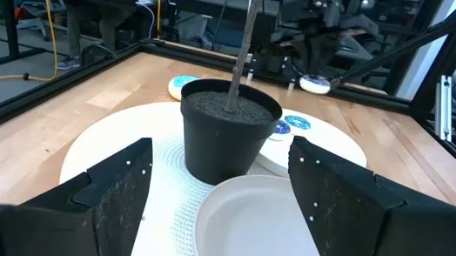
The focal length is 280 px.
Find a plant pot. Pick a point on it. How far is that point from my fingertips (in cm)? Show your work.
Where the fingertips would meet: at (222, 151), depth ≈ 11.0 cm
Plant pot: at (224, 142), depth ≈ 30.0 cm
Forward = object depth - fingertip depth = 30.0 - 11.0 = 19.0 cm
Right of the fingertips ≈ 1.9 cm
Down from the fingertips ≈ 2.3 cm
Distance = √(forward² + right² + down²) = √(19.0² + 1.9² + 2.3²) = 19.2 cm
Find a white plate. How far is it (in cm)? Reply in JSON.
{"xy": [251, 224], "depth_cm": 29.3}
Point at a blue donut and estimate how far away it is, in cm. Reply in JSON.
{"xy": [297, 121], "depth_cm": 49.5}
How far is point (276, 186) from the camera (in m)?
0.34
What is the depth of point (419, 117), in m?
0.68
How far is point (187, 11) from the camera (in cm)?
115.3
